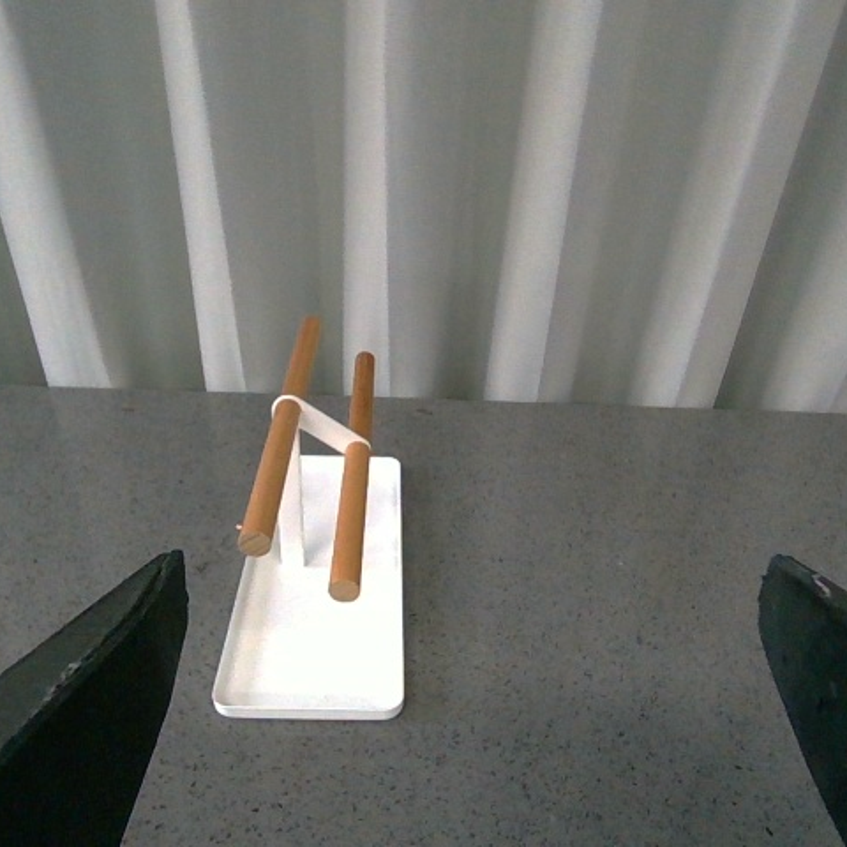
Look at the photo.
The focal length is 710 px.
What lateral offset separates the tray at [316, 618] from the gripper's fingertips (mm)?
That's 64 millimetres left.
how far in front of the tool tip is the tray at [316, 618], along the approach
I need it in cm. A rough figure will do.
26 centimetres in the pointing direction.
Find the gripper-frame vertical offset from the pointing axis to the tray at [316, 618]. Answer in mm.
The gripper should go 260 millimetres down.
